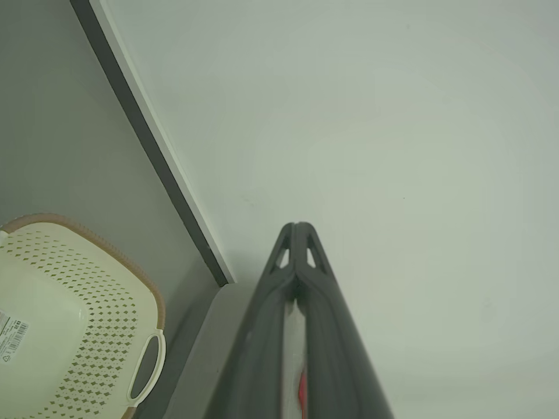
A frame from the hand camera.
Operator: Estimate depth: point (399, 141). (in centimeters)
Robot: Depth: 59.4 centimeters.
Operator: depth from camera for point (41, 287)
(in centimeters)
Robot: 43.6 centimeters.
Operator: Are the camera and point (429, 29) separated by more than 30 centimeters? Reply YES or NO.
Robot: YES
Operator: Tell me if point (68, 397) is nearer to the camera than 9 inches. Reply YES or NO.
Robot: NO
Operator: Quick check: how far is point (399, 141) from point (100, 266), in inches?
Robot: About 23.5 inches.
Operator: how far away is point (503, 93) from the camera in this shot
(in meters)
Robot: 0.516 meters or so.
